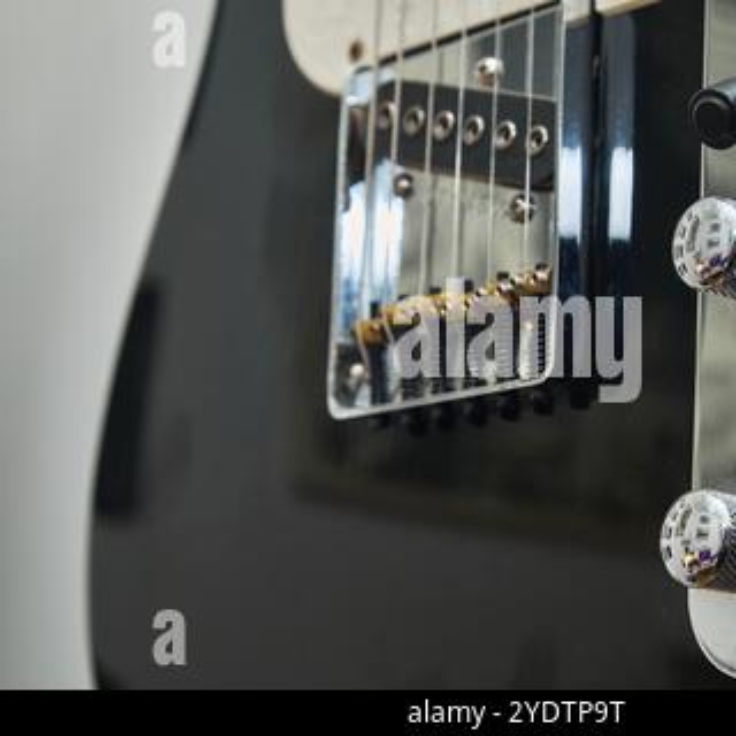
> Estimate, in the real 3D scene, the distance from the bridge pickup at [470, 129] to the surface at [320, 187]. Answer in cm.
10 cm or so.
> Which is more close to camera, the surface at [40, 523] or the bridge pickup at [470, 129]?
The bridge pickup at [470, 129].
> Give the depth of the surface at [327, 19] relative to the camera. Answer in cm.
The camera is 99 cm from the surface at [327, 19].
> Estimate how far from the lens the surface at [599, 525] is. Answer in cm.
I'd say 85 cm.
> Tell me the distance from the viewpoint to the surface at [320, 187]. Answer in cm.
I'd estimate 99 cm.
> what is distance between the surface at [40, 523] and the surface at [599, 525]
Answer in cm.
I'd say 43 cm.
